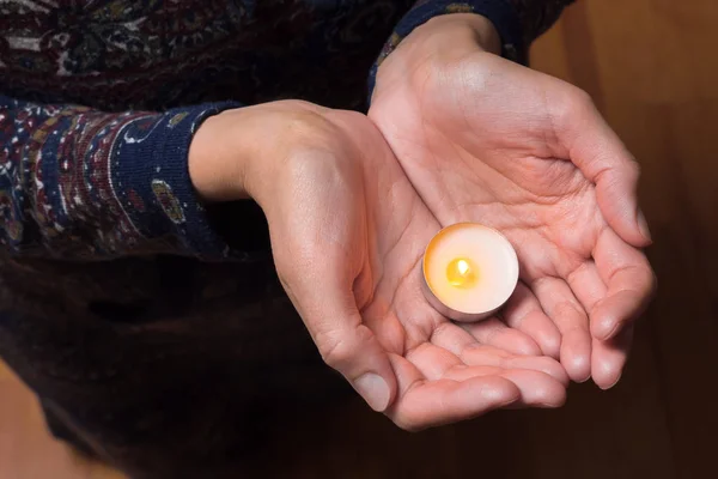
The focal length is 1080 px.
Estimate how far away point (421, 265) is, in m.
0.42
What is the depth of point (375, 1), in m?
0.43
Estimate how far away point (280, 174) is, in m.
0.38
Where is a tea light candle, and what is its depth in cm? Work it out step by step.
Pixel: (469, 271)
Endpoints: (450, 317), (487, 226)
Span in pixels = √((487 - 450)² + (317 - 226)²) = 98 px
Real span ≈ 3.8 cm
Depth = focal length · real span / span in pixels = 1080 · 3.8 / 98 = 41.9 cm
